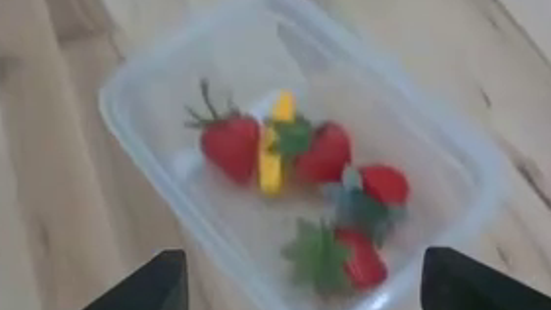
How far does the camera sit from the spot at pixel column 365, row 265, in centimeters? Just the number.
28.8
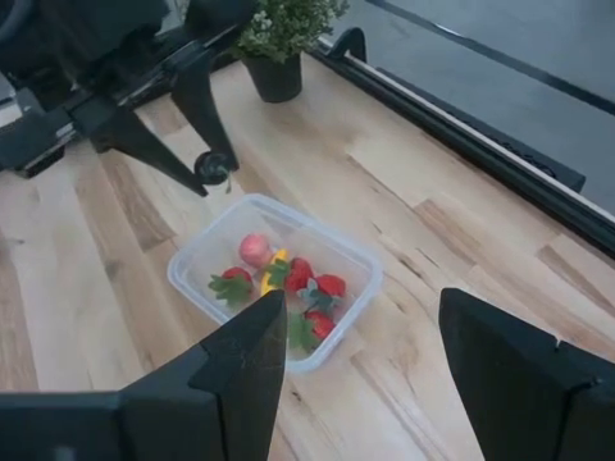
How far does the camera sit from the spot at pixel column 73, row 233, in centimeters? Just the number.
50.5
